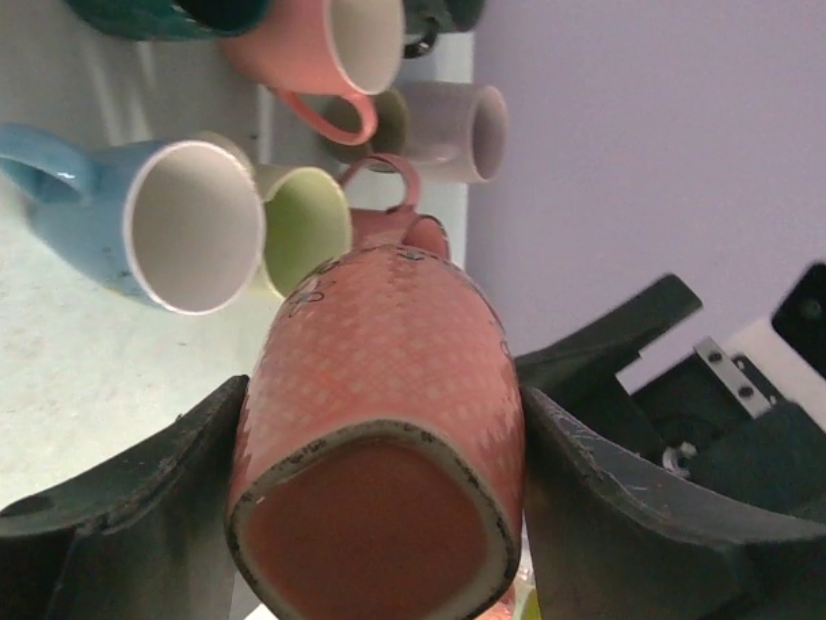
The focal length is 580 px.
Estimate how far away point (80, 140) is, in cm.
32.0
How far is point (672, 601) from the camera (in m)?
0.063
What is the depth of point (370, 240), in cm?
41.6
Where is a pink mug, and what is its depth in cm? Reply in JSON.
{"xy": [319, 48], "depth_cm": 33.5}
